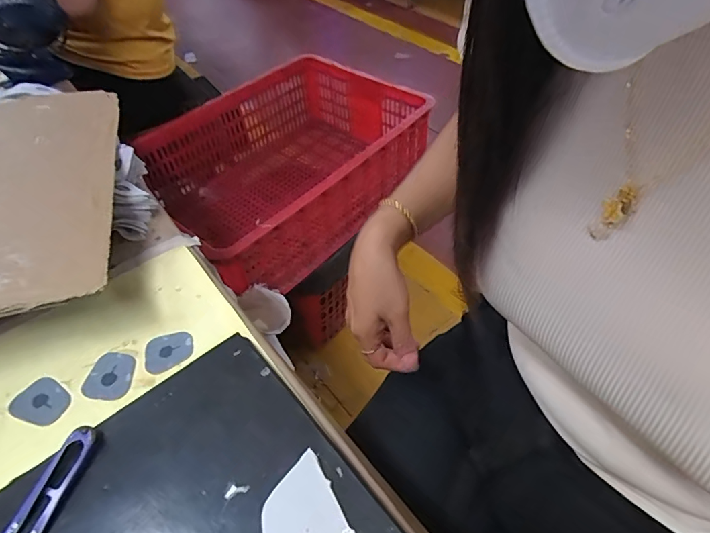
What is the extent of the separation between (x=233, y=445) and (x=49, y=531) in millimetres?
110

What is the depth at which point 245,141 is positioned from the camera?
1.145 m

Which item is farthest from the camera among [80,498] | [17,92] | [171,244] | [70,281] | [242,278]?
[242,278]

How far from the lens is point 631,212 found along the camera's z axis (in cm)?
19.9

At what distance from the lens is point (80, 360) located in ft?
1.202

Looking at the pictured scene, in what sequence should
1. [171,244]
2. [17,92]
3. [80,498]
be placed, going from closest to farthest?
[80,498] → [171,244] → [17,92]

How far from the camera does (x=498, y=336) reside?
1.347ft

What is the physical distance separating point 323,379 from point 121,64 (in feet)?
2.702

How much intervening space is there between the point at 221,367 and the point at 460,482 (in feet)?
0.811

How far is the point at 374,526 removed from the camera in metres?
0.267

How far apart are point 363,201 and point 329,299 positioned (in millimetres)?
258

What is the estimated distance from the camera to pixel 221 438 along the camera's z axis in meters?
0.306

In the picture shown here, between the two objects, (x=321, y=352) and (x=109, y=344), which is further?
(x=321, y=352)

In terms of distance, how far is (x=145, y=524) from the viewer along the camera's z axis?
27.0 centimetres

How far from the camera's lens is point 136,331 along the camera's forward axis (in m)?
0.385

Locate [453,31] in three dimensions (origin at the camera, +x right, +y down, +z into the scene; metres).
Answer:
(0.551, -1.310, 2.573)

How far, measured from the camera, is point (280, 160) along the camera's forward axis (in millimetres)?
1192

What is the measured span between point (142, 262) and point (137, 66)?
2.308ft

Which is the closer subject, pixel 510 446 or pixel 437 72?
pixel 510 446

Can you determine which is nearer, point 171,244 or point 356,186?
point 171,244

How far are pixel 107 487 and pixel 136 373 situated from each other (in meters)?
0.097

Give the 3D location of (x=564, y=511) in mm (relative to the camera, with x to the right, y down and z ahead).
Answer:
(156, 182, 344)

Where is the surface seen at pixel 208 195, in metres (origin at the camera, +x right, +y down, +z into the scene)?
(-0.356, -0.172, 1.122)
